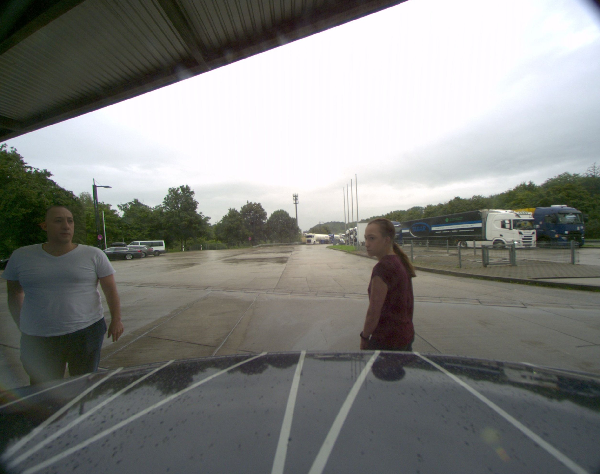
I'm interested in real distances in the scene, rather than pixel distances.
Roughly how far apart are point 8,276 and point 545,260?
15484 millimetres

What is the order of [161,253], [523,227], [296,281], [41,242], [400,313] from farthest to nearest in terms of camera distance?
[161,253] → [523,227] → [296,281] → [41,242] → [400,313]

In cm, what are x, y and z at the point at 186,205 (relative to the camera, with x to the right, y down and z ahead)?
(-2177, -593, 4237)

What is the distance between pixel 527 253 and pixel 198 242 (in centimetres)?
6358

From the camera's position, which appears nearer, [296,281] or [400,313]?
[400,313]

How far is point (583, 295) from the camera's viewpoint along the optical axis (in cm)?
532

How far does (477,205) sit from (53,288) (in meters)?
60.6

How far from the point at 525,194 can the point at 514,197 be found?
1501mm

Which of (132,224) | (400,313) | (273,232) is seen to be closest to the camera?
(400,313)

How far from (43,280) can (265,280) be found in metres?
7.53

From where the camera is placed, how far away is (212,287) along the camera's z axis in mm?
7896

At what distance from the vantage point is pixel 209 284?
853 cm

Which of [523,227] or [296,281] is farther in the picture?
[523,227]

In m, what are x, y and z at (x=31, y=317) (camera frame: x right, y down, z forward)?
(-1.78, 0.54, 1.47)

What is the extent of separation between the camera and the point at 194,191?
4533 cm

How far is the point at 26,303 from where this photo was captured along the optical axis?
1.46 metres

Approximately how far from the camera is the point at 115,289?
27.4 ft

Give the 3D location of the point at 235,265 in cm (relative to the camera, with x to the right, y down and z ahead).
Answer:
(-439, 192, 1481)

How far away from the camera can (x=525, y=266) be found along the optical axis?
29.5 ft

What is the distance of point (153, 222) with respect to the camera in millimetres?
41922

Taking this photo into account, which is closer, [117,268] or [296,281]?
[296,281]

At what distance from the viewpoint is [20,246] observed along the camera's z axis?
56.9 inches

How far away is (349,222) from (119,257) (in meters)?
28.6
